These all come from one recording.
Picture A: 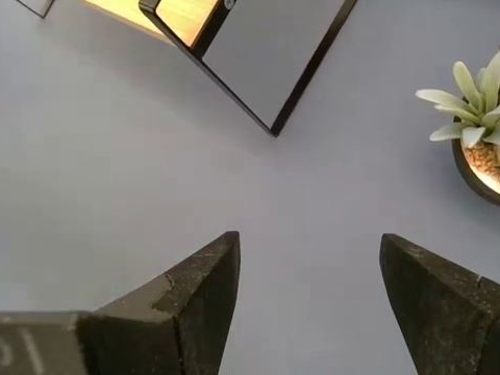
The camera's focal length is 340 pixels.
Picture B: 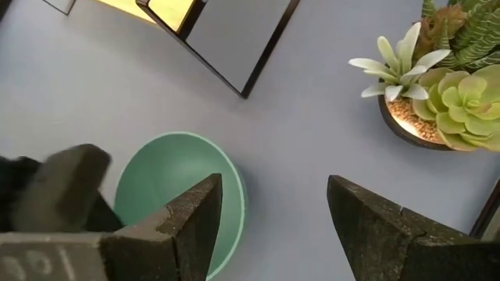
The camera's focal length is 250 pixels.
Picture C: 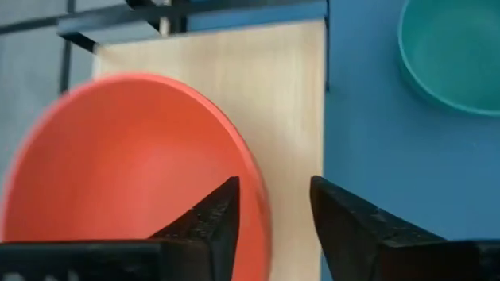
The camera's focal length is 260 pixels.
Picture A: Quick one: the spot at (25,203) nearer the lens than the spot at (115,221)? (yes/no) No.
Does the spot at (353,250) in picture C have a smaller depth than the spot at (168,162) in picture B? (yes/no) Yes.
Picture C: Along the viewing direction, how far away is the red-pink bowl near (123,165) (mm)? 165 mm.
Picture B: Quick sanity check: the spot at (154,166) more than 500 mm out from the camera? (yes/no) No.
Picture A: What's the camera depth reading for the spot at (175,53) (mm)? 407 mm.
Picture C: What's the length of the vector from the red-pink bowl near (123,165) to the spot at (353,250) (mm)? 146 mm.
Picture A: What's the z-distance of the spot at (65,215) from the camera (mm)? 420 mm.
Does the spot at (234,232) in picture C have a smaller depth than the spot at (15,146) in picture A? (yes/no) Yes.
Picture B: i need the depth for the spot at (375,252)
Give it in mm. 69 mm.
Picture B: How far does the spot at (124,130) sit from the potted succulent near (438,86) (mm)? 393 mm.
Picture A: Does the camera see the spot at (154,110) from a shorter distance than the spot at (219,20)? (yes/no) No.
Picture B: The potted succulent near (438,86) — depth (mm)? 194 mm.
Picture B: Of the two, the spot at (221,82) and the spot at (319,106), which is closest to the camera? The spot at (319,106).
